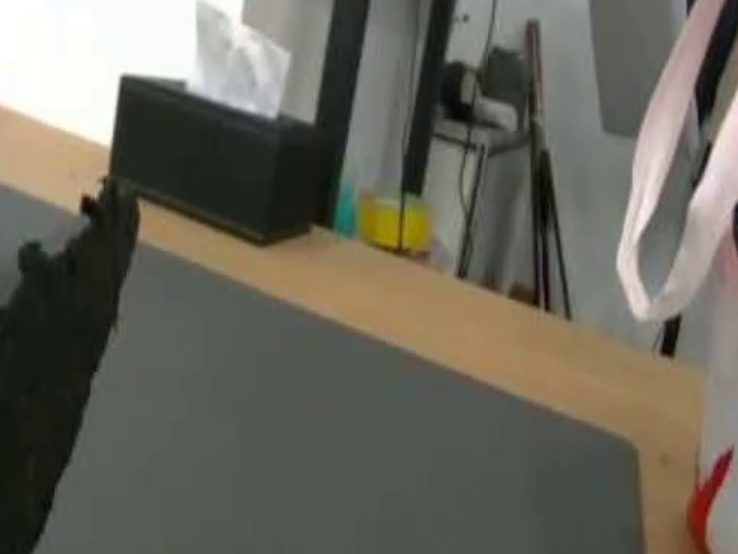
For this image, determine the depth of pixel (604, 53).
Approximately 198.0 cm.

For this image, determine the depth of pixel (217, 331).
Approximately 54.8 cm.

For this image, determine the depth of pixel (193, 327).
Approximately 54.4 cm.

